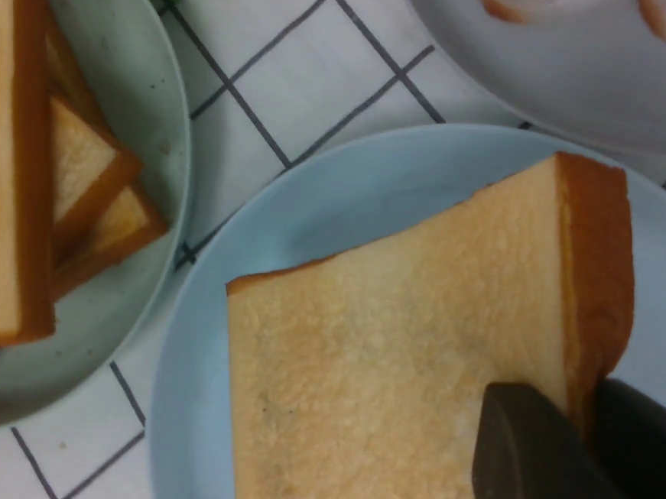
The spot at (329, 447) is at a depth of 159 mm.
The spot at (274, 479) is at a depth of 178 mm.
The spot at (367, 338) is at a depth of 151 mm.
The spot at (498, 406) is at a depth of 108 mm.
